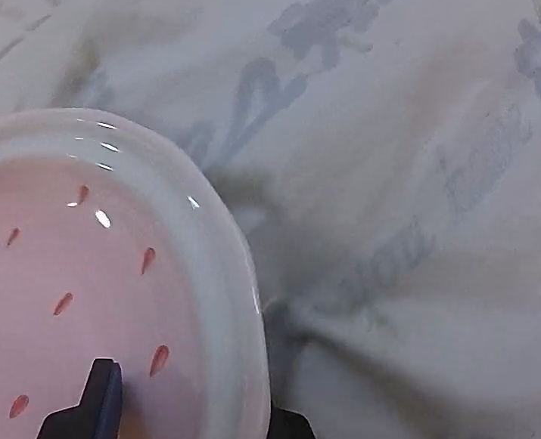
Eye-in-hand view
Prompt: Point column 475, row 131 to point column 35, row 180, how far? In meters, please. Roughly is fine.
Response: 0.13 m.

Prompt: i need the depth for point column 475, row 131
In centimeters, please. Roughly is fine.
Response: 11 cm.

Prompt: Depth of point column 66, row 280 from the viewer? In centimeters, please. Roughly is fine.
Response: 13 cm.

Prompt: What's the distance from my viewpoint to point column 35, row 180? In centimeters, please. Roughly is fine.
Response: 14 cm.

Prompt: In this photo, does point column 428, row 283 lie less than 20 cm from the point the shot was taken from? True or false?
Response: True.

